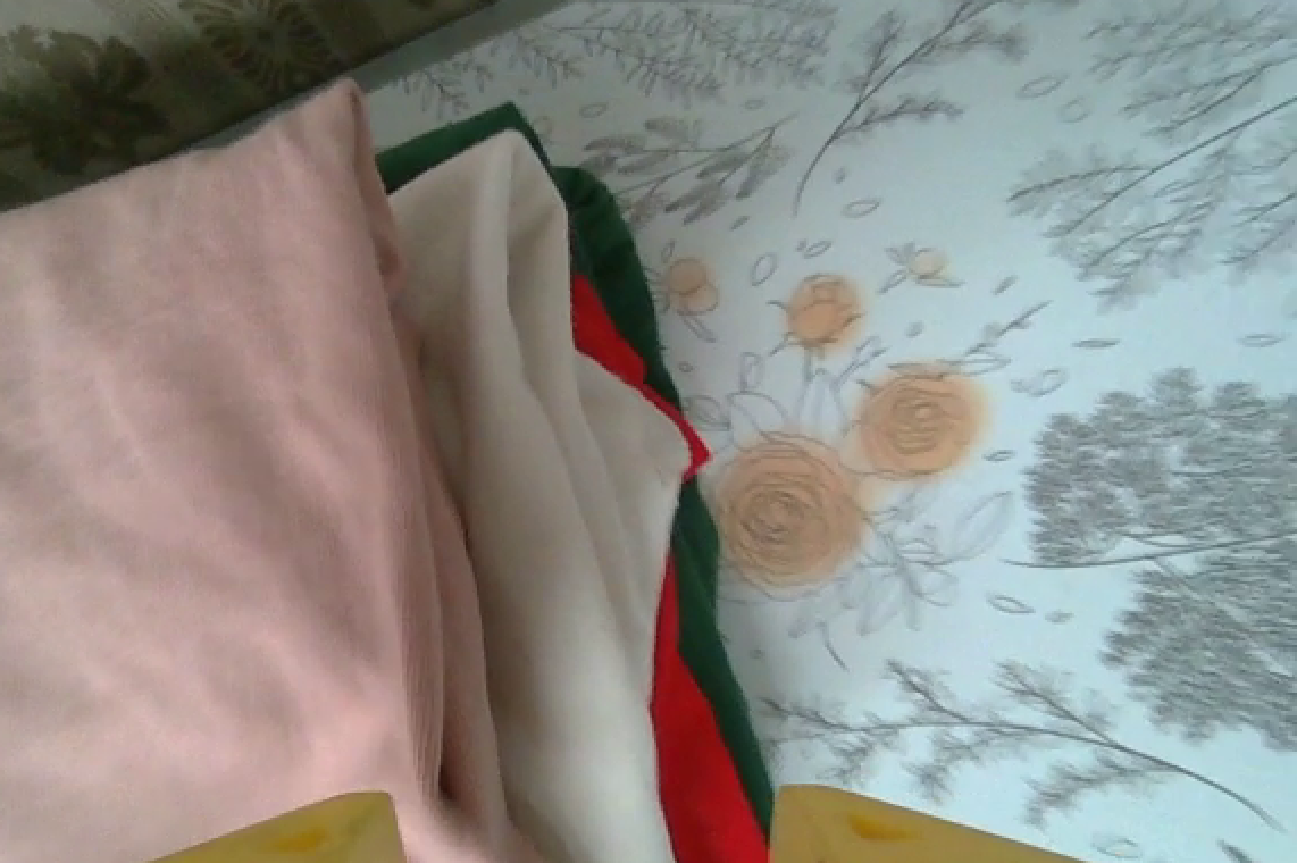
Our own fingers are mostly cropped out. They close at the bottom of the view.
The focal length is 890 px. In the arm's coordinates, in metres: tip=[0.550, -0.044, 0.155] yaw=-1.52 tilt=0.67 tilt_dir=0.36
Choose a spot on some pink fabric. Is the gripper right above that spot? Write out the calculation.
Pink fabric: at (157, 600)
Going straight down, the gripper lands at: (657, 776)
Error right in the picture ≈ -0.068 m
Error up in the picture ≈ 0.027 m
Picture right, in the arm's axes = (cos(yaw), sin(yaw)) = (cos(-1.52), sin(-1.52)) = (0.051, -0.999)
Picture up, in the arm's axes = (-sin(yaw), cos(yaw)) = (0.999, 0.051)
Move = error right · picture right + error up · picture up = -0.068 · (0.051, -0.999) + 0.027 · (0.999, 0.051) = (0.024, 0.069) m
Goal = tip + move = (0.550, -0.044) + (0.024, 0.069) = (0.574, 0.025) m
Length of the move = √(0.024² + 0.069²) = 0.073 m
Lined up (within 0.02 m)? 0.073 ≥ 0.02, so no
